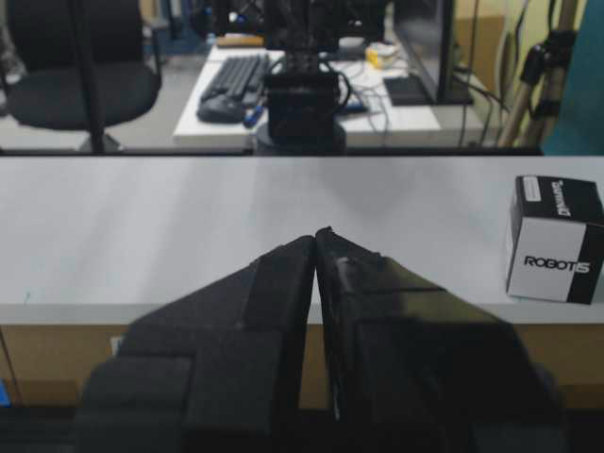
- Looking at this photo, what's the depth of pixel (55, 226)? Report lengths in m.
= 0.443
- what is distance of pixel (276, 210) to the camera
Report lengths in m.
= 0.463
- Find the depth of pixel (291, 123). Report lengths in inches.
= 23.9
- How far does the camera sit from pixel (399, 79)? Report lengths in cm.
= 145.4
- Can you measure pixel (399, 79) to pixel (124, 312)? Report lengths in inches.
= 47.6
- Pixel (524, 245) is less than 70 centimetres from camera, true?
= Yep
